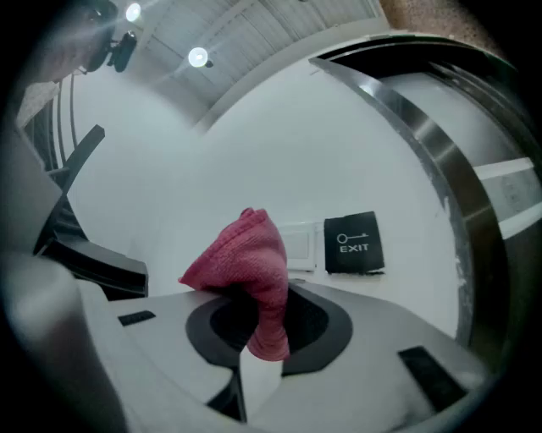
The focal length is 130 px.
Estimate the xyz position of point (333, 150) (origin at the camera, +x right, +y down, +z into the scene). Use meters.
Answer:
(0.139, -0.142, 0.257)

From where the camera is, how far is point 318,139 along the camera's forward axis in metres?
0.30

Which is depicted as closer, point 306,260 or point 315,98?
point 306,260

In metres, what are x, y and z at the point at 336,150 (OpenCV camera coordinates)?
(0.144, -0.138, 0.251)

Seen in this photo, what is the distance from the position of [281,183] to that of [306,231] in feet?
0.46

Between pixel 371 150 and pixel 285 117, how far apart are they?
0.39m

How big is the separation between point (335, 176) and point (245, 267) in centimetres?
23.7

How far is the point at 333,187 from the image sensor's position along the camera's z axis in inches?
8.84

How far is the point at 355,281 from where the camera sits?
0.484 feet

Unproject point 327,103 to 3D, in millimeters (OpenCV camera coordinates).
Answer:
(193, -379, 343)

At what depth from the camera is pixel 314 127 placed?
1.065 feet

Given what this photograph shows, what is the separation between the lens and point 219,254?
68mm

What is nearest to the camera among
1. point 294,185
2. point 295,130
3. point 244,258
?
point 244,258

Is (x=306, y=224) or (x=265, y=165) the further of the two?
(x=265, y=165)

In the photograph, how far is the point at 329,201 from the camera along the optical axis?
219mm

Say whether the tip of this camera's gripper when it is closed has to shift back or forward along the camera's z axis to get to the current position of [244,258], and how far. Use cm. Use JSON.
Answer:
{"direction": "back", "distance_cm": 3.8}

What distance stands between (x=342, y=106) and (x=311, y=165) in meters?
0.25

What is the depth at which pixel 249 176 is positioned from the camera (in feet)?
1.31

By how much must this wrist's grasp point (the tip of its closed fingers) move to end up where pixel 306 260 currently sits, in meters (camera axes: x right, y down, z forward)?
(0.063, 0.025, 0.090)

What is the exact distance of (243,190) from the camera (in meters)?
0.38

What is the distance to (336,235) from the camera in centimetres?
18.1

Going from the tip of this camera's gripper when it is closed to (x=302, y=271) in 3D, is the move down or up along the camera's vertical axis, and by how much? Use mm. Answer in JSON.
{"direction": "down", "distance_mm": 43}

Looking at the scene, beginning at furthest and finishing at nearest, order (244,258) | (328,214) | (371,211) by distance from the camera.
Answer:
(328,214), (371,211), (244,258)

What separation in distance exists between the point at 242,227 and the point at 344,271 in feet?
0.53

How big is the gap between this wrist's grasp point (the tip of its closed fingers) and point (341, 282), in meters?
0.13

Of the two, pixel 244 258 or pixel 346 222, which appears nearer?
pixel 244 258

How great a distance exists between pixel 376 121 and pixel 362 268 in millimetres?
331
